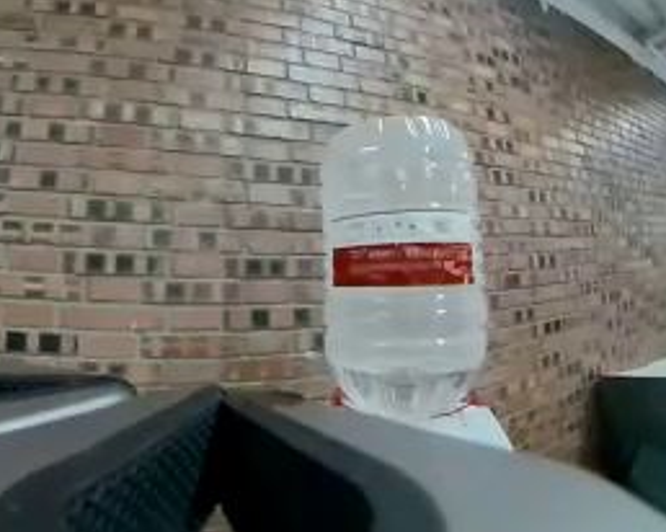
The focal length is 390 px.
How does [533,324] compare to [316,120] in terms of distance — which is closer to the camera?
[316,120]

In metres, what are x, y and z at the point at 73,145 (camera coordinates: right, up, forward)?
(-0.562, 0.253, 0.693)

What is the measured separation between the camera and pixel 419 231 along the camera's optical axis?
1.684 ft

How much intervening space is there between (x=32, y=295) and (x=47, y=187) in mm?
239

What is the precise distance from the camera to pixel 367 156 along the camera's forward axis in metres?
0.54

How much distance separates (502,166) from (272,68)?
88.7 cm

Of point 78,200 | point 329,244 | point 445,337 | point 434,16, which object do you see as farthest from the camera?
point 434,16

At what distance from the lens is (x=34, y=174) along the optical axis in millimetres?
651

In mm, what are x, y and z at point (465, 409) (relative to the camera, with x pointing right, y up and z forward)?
(197, -209, 582)

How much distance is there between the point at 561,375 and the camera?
58.54 inches

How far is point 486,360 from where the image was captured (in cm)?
126.7

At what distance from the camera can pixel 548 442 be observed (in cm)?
144.3

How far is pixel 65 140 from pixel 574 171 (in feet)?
6.25

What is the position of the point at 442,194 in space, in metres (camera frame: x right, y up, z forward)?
(0.148, 0.091, 0.525)

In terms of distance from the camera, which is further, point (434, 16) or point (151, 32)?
point (434, 16)

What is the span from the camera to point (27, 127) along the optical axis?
63.7 cm

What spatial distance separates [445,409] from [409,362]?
0.11m

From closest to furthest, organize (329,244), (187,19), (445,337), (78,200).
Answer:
(445,337)
(329,244)
(78,200)
(187,19)

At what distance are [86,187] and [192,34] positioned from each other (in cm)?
49.2

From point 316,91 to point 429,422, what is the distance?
0.84 m

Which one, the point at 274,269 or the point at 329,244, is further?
the point at 274,269

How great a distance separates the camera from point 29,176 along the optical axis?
2.115ft

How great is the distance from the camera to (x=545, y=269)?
145.4 centimetres
